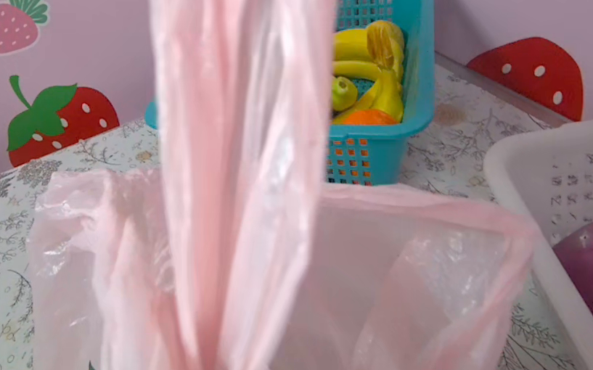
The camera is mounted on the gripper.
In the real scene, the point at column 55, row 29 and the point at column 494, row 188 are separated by 55.3 cm, point to point.
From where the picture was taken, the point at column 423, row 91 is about 43.1 cm away.
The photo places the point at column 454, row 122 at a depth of 57.7 cm.
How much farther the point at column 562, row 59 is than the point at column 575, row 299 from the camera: 28.4 cm.
